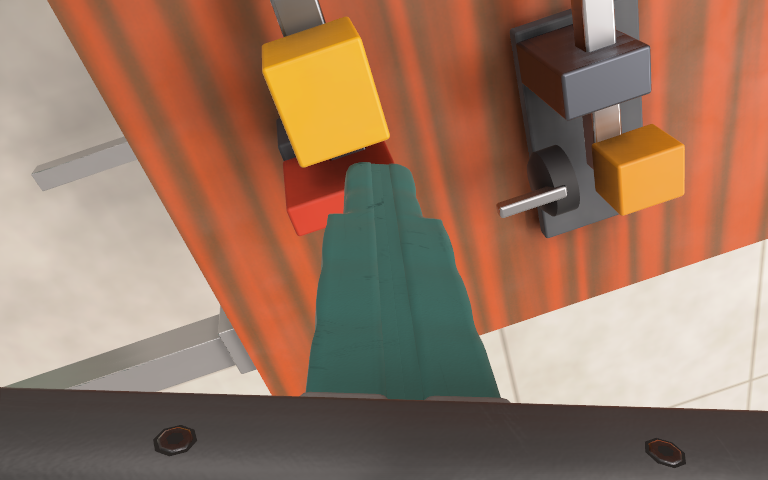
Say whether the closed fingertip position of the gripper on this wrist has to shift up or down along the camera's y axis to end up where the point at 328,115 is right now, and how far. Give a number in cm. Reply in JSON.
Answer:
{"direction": "up", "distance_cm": 4.1}

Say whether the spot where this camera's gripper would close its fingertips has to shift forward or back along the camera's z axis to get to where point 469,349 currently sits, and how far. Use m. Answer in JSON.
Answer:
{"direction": "back", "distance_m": 0.099}

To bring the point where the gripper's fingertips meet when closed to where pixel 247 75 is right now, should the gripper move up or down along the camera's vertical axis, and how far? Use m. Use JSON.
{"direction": "up", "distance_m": 0.087}

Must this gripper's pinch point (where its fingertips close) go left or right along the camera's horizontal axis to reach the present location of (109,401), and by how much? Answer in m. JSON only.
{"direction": "left", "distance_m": 0.032}

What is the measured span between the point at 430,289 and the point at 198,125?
0.988ft

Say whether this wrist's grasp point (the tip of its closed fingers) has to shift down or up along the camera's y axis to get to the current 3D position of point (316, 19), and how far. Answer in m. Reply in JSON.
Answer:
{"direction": "up", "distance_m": 0.092}

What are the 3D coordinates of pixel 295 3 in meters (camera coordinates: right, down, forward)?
(-0.042, -0.113, 0.290)

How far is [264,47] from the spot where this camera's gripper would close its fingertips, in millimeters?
123

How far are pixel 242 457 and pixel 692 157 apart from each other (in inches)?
18.84

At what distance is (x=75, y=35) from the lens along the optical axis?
347 mm

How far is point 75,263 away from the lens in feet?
4.057

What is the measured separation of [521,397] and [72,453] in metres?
1.725

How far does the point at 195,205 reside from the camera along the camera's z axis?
41.5 centimetres

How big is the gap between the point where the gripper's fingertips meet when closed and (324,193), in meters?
0.103

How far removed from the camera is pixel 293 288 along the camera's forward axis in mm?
465

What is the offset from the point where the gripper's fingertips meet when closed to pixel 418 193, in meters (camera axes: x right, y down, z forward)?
(0.027, -0.019, 0.233)

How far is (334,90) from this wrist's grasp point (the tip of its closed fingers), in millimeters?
82

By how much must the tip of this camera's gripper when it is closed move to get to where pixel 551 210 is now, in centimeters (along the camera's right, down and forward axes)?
(10.4, -0.3, 16.1)

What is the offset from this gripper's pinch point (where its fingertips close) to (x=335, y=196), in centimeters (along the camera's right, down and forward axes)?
(-2.2, -0.7, 9.7)

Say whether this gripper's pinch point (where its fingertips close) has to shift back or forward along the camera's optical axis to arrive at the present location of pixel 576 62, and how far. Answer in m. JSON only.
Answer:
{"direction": "forward", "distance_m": 0.119}
